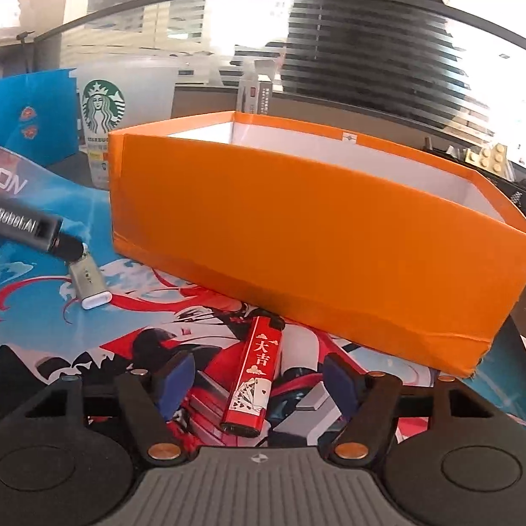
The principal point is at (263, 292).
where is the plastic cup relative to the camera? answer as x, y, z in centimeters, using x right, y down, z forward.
[-17.3, -20.6, 32.2]
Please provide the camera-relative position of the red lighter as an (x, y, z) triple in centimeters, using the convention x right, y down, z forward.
[-0.2, 4.8, 15.5]
